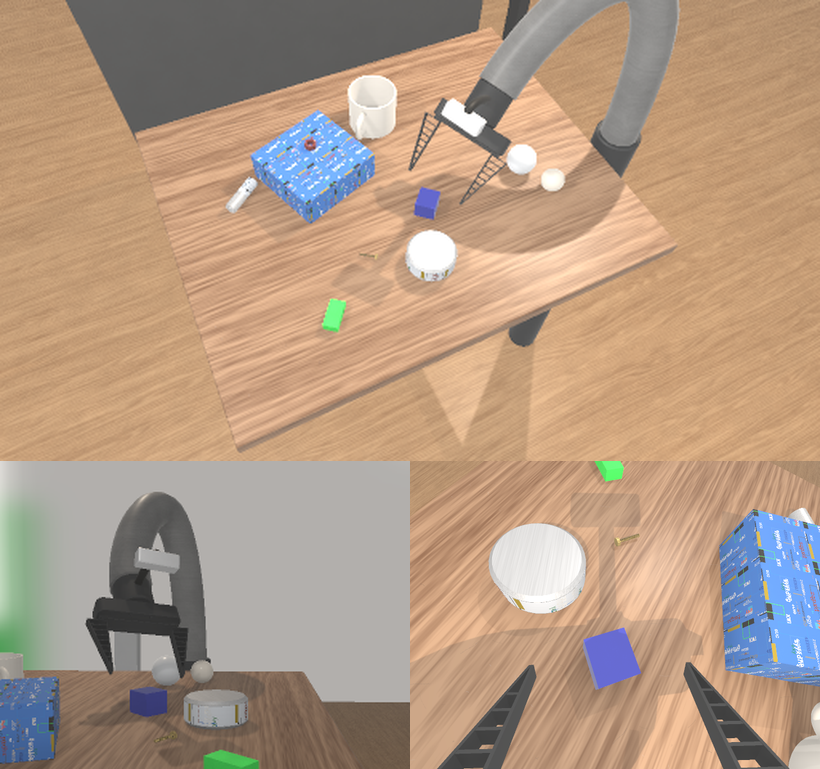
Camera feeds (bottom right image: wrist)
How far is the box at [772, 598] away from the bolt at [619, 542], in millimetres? Going straight from the box at [772, 598] to the bolt at [619, 542] covers 160 mm.
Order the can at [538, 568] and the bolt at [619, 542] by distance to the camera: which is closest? Looking at the can at [538, 568] and the bolt at [619, 542], what sits nearer the lens is the can.
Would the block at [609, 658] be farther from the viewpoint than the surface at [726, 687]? no
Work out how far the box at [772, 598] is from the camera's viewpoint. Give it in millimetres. The range from the camera to the box at [772, 598] is 186 mm.
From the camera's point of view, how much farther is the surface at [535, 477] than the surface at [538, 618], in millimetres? The distance from the camera to the surface at [535, 477] minus the distance to the surface at [538, 618] comes out to 63 mm.
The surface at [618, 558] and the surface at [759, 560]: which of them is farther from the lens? Given the surface at [618, 558] and the surface at [759, 560], the farther one from the lens is the surface at [618, 558].
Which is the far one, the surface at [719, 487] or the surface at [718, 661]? Of the surface at [719, 487] and the surface at [718, 661], the one sitting further away is the surface at [719, 487].
